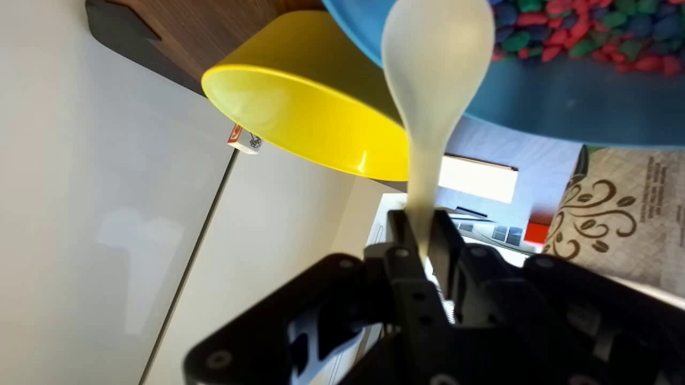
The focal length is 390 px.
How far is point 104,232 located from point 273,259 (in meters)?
0.66

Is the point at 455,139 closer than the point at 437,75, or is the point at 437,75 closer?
the point at 437,75

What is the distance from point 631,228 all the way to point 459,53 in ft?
0.47

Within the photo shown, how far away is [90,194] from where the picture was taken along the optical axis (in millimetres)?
1479

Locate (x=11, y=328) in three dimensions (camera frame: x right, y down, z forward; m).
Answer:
(-1.169, 0.470, 1.376)

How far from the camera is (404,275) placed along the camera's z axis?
4.47 inches

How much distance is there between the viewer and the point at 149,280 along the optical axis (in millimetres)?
1548

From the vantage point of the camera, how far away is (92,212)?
148.0 cm

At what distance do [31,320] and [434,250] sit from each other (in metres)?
1.75

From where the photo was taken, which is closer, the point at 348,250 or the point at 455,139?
the point at 455,139

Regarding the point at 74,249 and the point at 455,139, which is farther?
the point at 74,249

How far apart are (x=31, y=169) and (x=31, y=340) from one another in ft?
2.00

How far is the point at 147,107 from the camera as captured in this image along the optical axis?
5.140ft

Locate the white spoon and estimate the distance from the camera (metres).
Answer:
[429,114], 0.149 metres

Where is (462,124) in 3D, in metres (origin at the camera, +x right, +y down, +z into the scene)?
(0.105, -0.062, 0.354)

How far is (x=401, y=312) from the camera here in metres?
0.09

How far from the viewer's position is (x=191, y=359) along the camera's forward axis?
0.08m

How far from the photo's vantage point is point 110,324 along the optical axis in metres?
1.49
